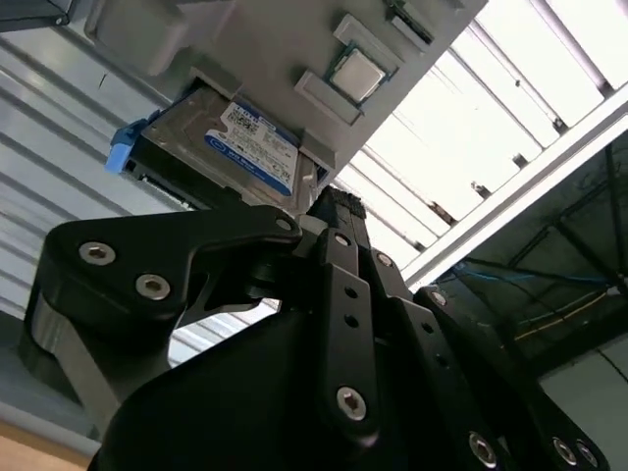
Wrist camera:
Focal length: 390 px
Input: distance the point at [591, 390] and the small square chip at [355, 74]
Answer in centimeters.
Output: 168.8 cm
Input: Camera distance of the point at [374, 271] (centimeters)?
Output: 12.3 cm
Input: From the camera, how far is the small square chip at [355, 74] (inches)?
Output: 11.5 in
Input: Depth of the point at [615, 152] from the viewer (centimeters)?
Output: 118.1 cm
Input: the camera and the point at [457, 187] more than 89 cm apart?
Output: no
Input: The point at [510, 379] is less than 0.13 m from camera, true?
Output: yes
